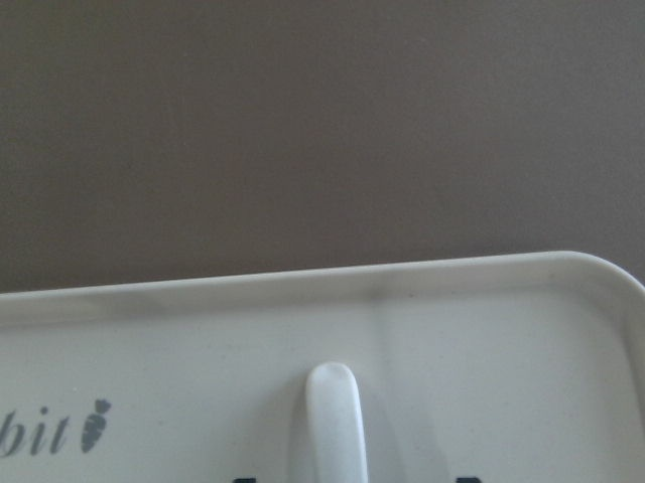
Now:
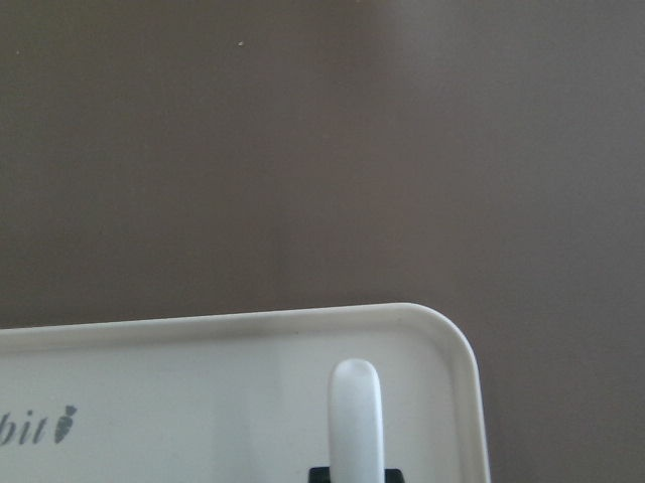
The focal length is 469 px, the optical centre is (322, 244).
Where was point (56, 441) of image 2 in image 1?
[84, 449]
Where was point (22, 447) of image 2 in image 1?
[35, 459]
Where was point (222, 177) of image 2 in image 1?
[295, 92]
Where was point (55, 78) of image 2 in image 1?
out of view
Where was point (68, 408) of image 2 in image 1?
[98, 402]
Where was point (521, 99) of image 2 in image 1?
out of view
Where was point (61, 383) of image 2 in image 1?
[88, 369]
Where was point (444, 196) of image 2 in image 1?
[592, 116]
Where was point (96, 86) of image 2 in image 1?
out of view
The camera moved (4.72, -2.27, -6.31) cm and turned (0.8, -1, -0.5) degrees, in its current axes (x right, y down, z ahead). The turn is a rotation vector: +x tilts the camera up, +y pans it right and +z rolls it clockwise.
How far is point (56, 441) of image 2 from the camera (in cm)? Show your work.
Match in image 1: (84, 449)
Lens distortion: small
Without the rotation = (84, 449) rotated by (-0.8, 1, 0.5) degrees = (91, 453)
Shift in x = 91 - 56 = 35 px
Pixels from centre = 91 - 322 = -231 px
Depth = (focal length * move right - pixels from centre * move ahead) / shift = (469 * 4.72 - (-231) * (-6.31)) / 35 = (2213.68 - 1457.61) / 35 = 756.07 / 35 = 21.6 cm
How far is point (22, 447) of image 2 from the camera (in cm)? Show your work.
Match in image 1: (35, 459)
Lens distortion: small
Without the rotation = (35, 459) rotated by (-0.8, 1, 0.5) degrees = (42, 462)
Shift in x = 42 - 22 = 20 px
Pixels from centre = 42 - 322 = -280 px
Depth = (focal length * move right - pixels from centre * move ahead) / shift = (469 * 4.72 - (-280) * (-6.31)) / 20 = (2213.68 - 1766.8) / 20 = 446.88 / 20 = 22.3 cm
